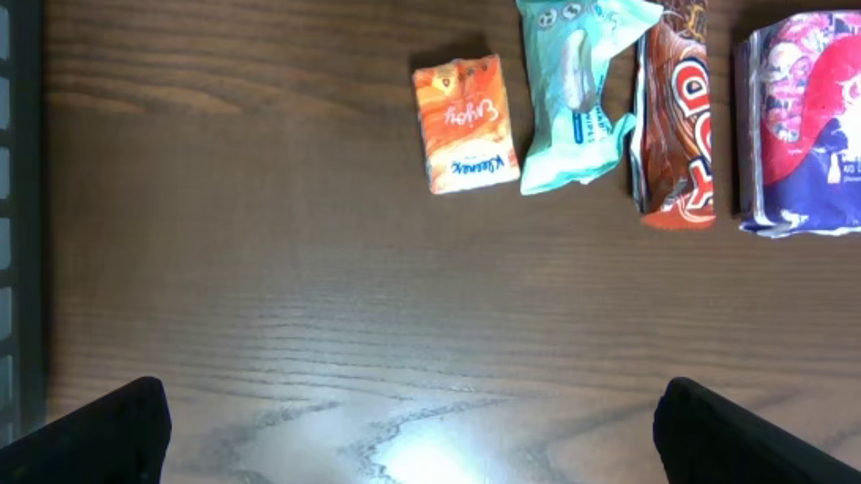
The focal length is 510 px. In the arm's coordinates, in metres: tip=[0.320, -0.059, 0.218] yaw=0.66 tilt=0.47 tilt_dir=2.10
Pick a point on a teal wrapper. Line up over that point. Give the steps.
Teal wrapper: pixel (587, 22)
Where the gripper would land: (384, 282)
Error right in the image ~ 0.109 m
Error up in the image ~ 0.151 m
Image right, in the arm's axes = (cos(yaw), sin(yaw)) = (cos(0.66), sin(0.66)) = (0.790, 0.613)
Image up, in the arm's axes = (-sin(yaw), cos(yaw)) = (-0.613, 0.790)
Move = error right * image right + error up * image up = 0.109 * (0.790, 0.613) + 0.151 * (-0.613, 0.790) = (-0.006, 0.186) m
New position = tip + move = (0.320, -0.059) + (-0.006, 0.186) = (0.314, 0.127) m
Distance to move = sqrt((-0.006)**2 + 0.186**2) = 0.186 m
Lined up already (within 0.02 m)? 0.186 >= 0.02, so no
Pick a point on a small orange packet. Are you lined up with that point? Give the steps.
Small orange packet: pixel (458, 85)
Where the gripper would land: (384, 282)
Error right in the image ~ 0.040 m
Error up in the image ~ 0.117 m
Image right, in the arm's axes = (cos(yaw), sin(yaw)) = (cos(0.66), sin(0.66)) = (0.790, 0.613)
Image up, in the arm's axes = (-sin(yaw), cos(yaw)) = (-0.613, 0.790)
Move = error right * image right + error up * image up = 0.040 * (0.790, 0.613) + 0.117 * (-0.613, 0.790) = (-0.040, 0.117) m
New position = tip + move = (0.320, -0.059) + (-0.040, 0.117) = (0.280, 0.058) m
Distance to move = sqrt((-0.040)**2 + 0.117**2) = 0.124 m
Lined up (within 0.02 m)? 0.124 >= 0.02, so no
